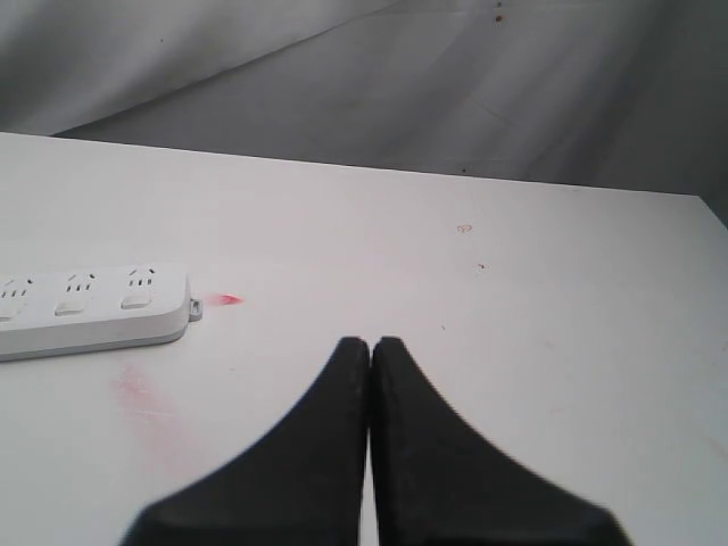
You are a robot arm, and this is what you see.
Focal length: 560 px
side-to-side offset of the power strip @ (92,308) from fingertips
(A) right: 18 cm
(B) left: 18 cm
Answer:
B
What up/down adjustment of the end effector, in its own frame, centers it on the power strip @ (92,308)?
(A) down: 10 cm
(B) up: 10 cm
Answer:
A
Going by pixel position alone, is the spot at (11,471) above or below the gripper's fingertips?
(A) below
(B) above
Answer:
A
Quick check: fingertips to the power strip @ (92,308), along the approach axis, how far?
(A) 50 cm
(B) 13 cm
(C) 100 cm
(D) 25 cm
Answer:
D
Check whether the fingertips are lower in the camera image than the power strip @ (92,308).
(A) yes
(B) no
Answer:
A
